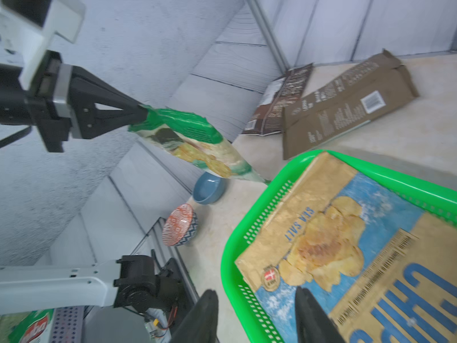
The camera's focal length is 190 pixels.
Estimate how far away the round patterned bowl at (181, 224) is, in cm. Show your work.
Real size ≈ 11.2 cm
Edges: (163, 242), (195, 212)
Size in the image = √((195 - 163)² + (242 - 212)²) = 44 px
Depth = focal length × real size / size in the image = 190 × 11.2 / 44 = 48.4 cm
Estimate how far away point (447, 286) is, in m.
0.173
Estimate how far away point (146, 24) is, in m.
0.493
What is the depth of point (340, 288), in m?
0.219
